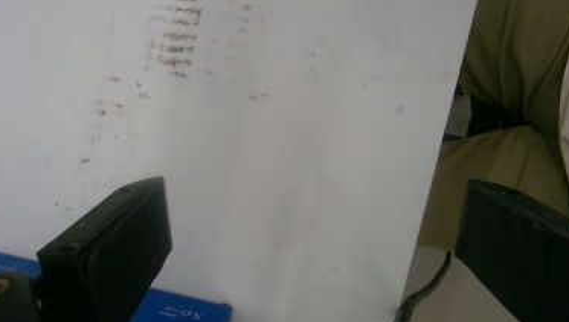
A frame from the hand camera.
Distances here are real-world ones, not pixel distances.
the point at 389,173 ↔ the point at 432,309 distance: 603 millimetres
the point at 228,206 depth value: 293 millimetres
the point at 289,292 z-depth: 291 millimetres
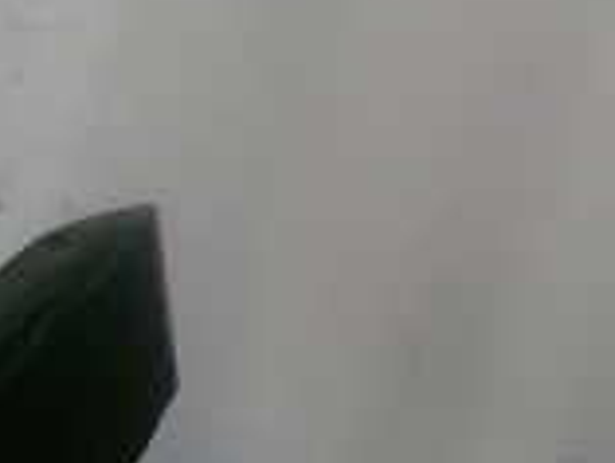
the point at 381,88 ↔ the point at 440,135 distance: 23 millimetres
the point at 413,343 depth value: 264 millimetres
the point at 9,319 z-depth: 79 millimetres
